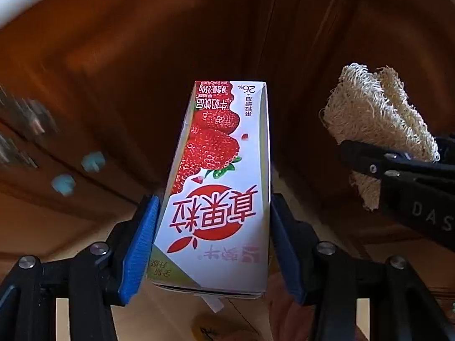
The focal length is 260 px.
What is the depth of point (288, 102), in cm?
55.4
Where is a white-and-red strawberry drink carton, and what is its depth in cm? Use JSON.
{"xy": [221, 197], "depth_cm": 11.4}
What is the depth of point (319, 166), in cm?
59.1
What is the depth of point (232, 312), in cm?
65.9
